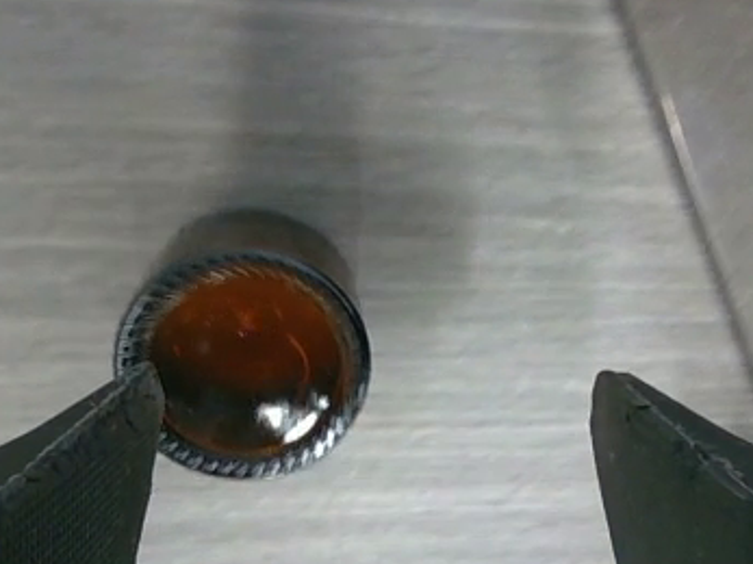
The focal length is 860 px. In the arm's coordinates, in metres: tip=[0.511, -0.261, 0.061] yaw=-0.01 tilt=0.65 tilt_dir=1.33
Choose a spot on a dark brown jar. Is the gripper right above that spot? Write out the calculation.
Dark brown jar: pixel (246, 341)
Spot straight below the gripper: (374, 366)
Gap right in the picture: about -0.023 m
Gap up in the picture: about 0.006 m
Picture right, in the arm's axes = (cos(yaw), sin(yaw)) = (cos(-0.01), sin(-0.01)) = (1.000, -0.010)
Picture up, in the arm's axes = (-sin(yaw), cos(yaw)) = (0.010, 1.000)
Move = gap right * picture right + gap up * picture up = -0.023 * (1.000, -0.010) + 0.006 * (0.010, 1.000) = (-0.023, 0.006) m
Goal = tip + move = (0.511, -0.261) + (-0.023, 0.006) = (0.488, -0.255) m
Distance to move = sqrt((-0.023)^2 + 0.006^2) = 0.024 m
Lined up (within 0.02 m)? 0.024 >= 0.02, so no
